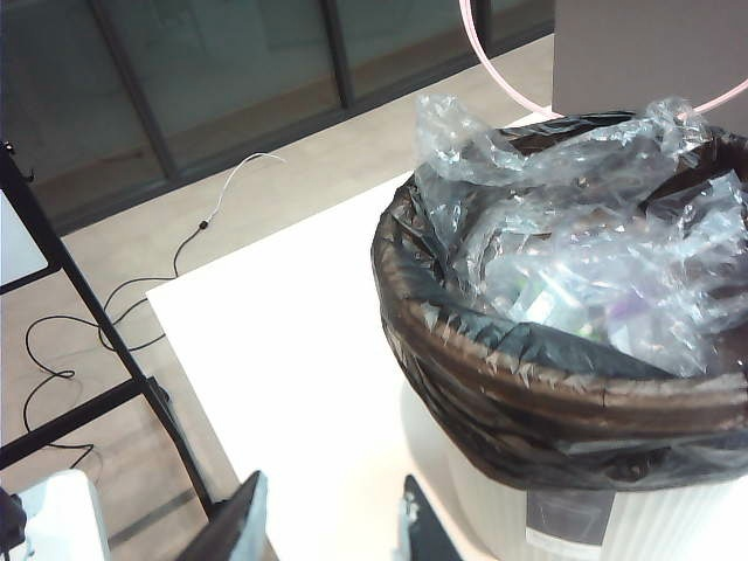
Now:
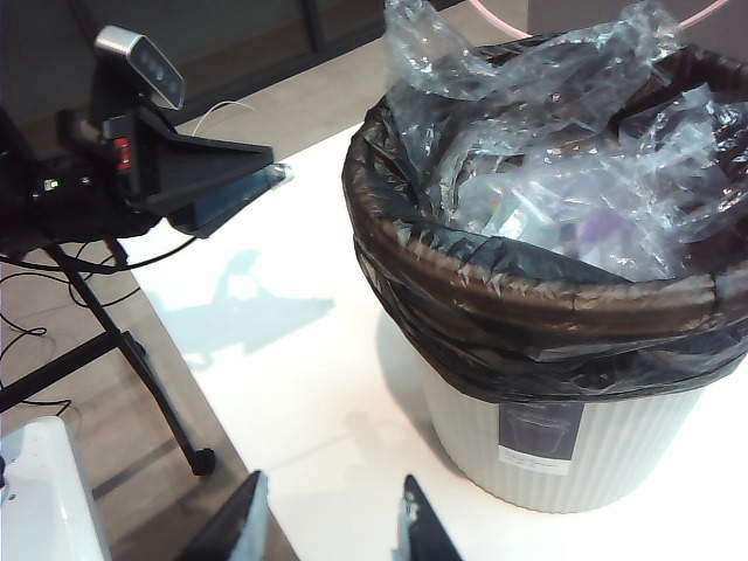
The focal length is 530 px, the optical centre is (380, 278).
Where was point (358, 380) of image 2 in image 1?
[381, 445]
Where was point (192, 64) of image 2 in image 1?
[227, 118]
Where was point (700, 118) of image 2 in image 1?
[729, 207]
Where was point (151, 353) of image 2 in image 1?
[174, 399]
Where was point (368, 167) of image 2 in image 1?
[397, 245]
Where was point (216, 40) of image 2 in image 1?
[251, 96]
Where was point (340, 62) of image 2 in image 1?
[369, 117]
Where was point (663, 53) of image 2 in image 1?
[689, 145]
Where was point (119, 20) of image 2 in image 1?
[160, 77]
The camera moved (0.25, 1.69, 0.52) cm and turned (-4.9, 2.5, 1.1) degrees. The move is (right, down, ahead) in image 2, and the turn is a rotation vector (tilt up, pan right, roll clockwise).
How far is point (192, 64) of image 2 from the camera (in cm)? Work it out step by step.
Same point in image 1: (227, 118)
Lens distortion: small
Without the rotation = (227, 118) rotated by (4.9, -2.5, -1.1) degrees = (193, 68)
Disparity in y = 68 − 64 = 4 px, too small to triangulate
Estimated depth ≈ 265.4 cm
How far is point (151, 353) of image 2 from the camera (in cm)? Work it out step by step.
Same point in image 1: (174, 399)
Lens distortion: small
Without the rotation = (174, 399) rotated by (4.9, -2.5, -1.1) degrees = (152, 358)
Disparity in y = 358 − 353 = 5 px, too small to triangulate
Estimated depth ≈ 162.0 cm
